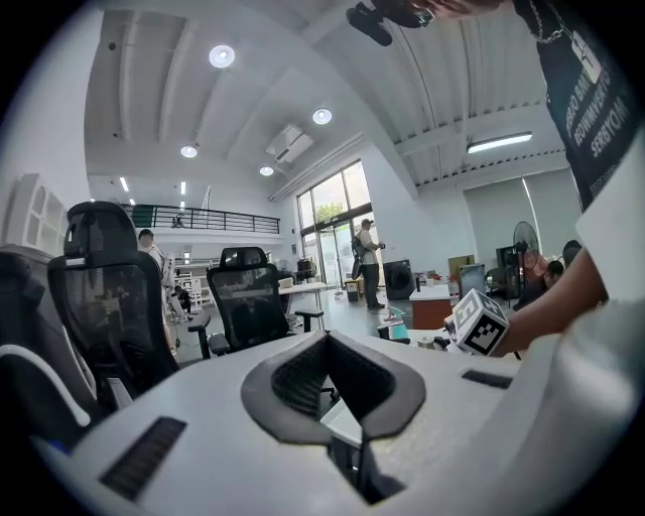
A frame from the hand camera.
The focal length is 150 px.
Depth-wise, the point at (212, 214) exceeds the point at (423, 131) by 3.44 m.
